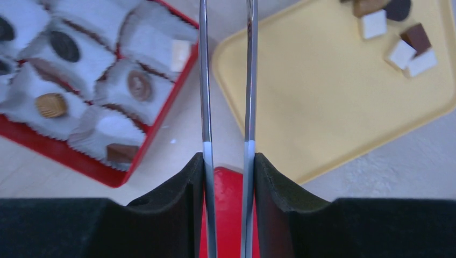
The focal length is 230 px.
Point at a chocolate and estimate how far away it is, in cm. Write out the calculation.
Position in the image: (121, 152)
Opposite edges: (121, 162), (123, 144)
Apparent span = √((123 − 121)² + (162 − 144)²) = 18 px
Physical span ≈ 2.2 cm
Distance from the camera = focal length × physical span ÷ apparent span = 230 × 2.2 ÷ 18 = 28.1 cm
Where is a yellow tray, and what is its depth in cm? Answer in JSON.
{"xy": [341, 104], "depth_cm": 31.9}
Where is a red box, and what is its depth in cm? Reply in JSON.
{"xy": [52, 148], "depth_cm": 26.6}
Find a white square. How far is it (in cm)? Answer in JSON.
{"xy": [372, 21], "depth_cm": 28.0}
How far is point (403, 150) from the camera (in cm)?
34.8
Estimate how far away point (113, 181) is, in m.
0.268
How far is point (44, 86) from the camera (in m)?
0.270
